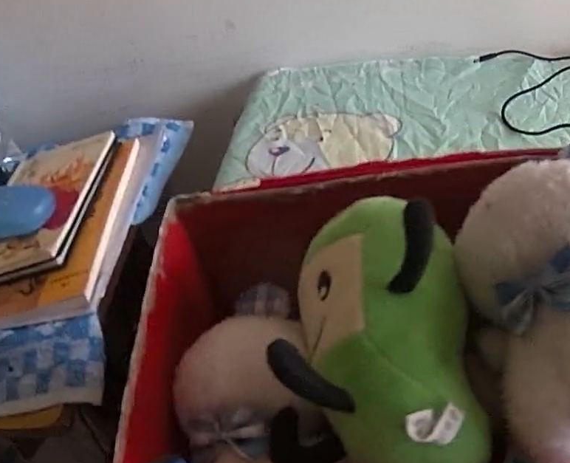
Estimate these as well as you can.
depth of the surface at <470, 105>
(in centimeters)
About 55.8 centimeters.
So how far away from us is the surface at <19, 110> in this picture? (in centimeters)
76.3 centimeters, roughly.
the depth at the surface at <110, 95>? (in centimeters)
74.3 centimeters.
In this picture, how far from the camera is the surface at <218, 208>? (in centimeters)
Looks like 29.9 centimeters.
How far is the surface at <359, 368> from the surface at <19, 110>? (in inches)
Straight line: 29.9 inches.
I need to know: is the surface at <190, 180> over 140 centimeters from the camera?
nope
